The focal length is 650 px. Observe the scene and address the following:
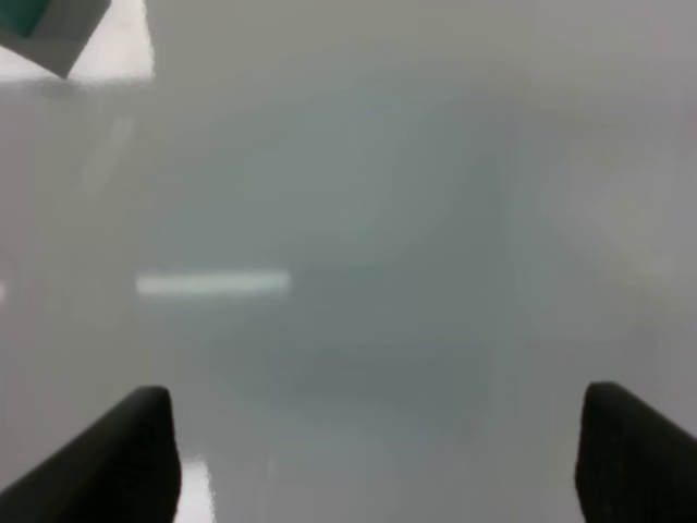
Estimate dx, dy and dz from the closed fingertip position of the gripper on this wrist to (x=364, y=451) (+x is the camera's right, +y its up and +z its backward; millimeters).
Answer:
(2, -36, -116)

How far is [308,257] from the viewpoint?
23.4 cm

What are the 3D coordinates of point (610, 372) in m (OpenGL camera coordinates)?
(0.096, -0.039, -0.240)

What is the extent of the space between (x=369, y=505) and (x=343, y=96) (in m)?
0.146

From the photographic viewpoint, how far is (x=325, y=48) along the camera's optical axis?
0.774 feet

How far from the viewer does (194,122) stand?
0.762 ft

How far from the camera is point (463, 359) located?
0.780ft

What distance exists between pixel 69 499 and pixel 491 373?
0.178 metres

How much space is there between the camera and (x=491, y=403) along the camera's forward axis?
0.782 ft

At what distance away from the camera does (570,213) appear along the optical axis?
23.9cm

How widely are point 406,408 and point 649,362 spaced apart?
90 millimetres

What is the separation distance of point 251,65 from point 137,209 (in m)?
0.065

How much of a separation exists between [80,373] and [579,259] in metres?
0.182

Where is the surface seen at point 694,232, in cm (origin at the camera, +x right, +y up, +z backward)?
(12.6, 1.2, -24.1)

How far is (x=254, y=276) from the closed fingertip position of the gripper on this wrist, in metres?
0.123

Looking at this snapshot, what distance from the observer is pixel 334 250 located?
0.235 metres

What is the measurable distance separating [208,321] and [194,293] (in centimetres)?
1.1

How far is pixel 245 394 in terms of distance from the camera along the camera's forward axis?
0.233 metres

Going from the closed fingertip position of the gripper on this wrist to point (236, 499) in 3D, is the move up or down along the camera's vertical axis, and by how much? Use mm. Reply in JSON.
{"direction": "down", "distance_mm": 51}

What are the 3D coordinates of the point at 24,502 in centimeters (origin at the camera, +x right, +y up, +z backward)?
(-4.0, -2.9, -8.2)

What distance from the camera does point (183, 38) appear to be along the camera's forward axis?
0.233m

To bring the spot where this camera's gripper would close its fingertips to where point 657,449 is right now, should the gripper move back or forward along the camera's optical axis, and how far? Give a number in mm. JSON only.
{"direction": "back", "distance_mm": 28}
